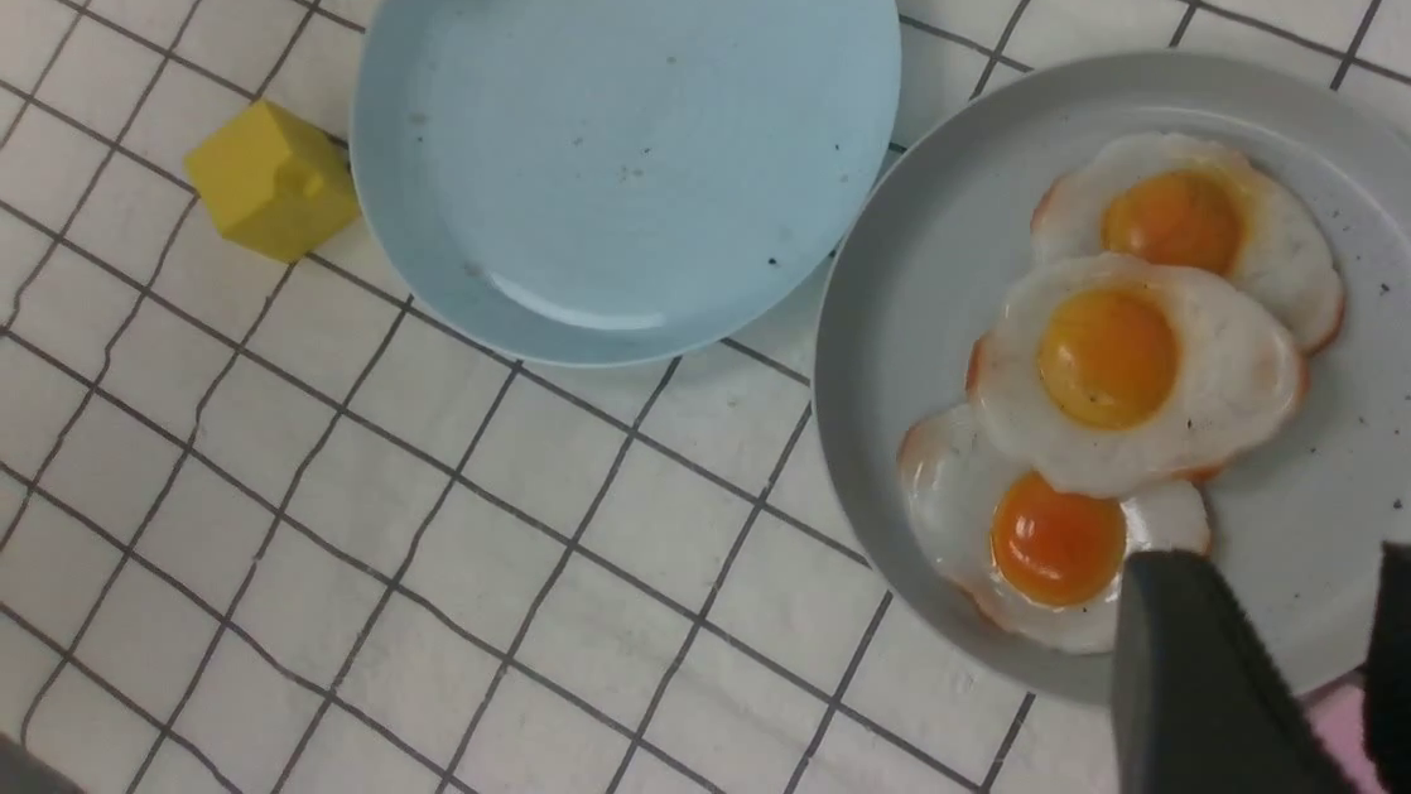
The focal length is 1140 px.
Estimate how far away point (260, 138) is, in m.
0.379
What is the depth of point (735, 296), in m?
0.364
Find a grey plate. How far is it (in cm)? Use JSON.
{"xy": [1377, 470], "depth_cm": 31.1}
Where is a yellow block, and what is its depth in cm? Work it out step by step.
Position in the image: (271, 179)
Edges: (216, 227), (330, 142)
Apparent size = sqrt((330 - 216)^2 + (227 - 142)^2) = 142 px
Physical size ≈ 4.7 cm
Distance from the camera = focal length * physical size / apparent size = 1140 * 4.7 / 142 = 37.7 cm
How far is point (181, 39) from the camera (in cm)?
44.0
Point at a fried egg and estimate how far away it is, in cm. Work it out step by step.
Position in the image: (1169, 202)
Edges: (1060, 178), (1338, 274)
Apparent size = sqrt((1338 - 1060)^2 + (274 - 178)^2) = 294 px
Physical size ≈ 8.2 cm
Distance from the camera = focal length * physical size / apparent size = 1140 * 8.2 / 294 = 31.8 cm
